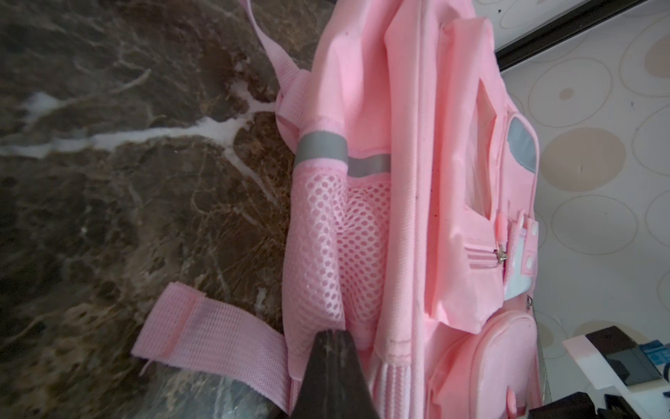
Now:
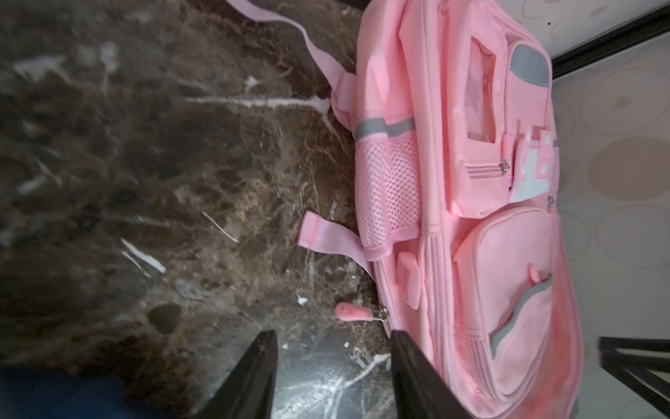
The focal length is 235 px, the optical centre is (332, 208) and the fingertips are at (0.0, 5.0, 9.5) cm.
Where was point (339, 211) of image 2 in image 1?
[270, 303]
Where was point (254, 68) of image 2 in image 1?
[55, 74]
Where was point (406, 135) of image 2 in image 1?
[374, 177]
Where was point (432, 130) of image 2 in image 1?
[416, 178]
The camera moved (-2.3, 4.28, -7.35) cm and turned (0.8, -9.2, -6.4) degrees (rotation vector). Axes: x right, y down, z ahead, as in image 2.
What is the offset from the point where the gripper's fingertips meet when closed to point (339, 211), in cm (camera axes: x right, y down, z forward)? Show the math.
Same point in image 1: (270, 303)
Lens distortion: small
With the camera's turn undone = (270, 303) rotated by (-0.8, 9.2, 6.4) degrees = (299, 298)
Disparity in y = 298 - 211 = 87 px
Pixels from centre = 298 - 208 = 90 px
Depth = (focal length × move down - pixels from centre × move ahead) / disparity = (235 × 4.28 - 90 × (-7.35)) / 87 = (1005.8 - (-661.5)) / 87 = 1667.3 / 87 = 19.2 cm
Right of the camera = (x - centre x) × depth / focal length = (339 - 332) × 19.2 / 235 = 0.6 cm
Down from the camera = (y - centre y) × depth / focal length = (211 - 208) × 19.2 / 235 = 0.2 cm
Offset = (right, down, depth) - fingertips = (0.6, 0.2, 19.2) - (0.0, 5.0, 9.5) = (0.6, -4.8, 9.7) cm
Between the fingers? no
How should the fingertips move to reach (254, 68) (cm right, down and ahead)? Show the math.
Same point in image 1: (55, 74)
Lens distortion: small
With the camera's turn undone = (55, 74) rotated by (-0.8, 9.2, 6.4) degrees = (146, 74)
Disparity in x = 146 - 254 = -108 px
Pixels from centre = 146 - 332 = -186 px
Depth = (focal length × move right - pixels from centre × move ahead) / disparity = (235 × (-2.3) - (-186) × (-7.35)) / (-108) = (-540.5 - 1367.1) / (-108) = -1907.6 / (-108) = 17.7 cm
Right of the camera ≈ -5.9 cm
Down from the camera ≈ -9.9 cm
Offset = (right, down, depth) - fingertips = (-5.9, -9.9, 17.7) - (0.0, 5.0, 9.5) = (-5.9, -14.9, 8.2) cm
Between the fingers? no
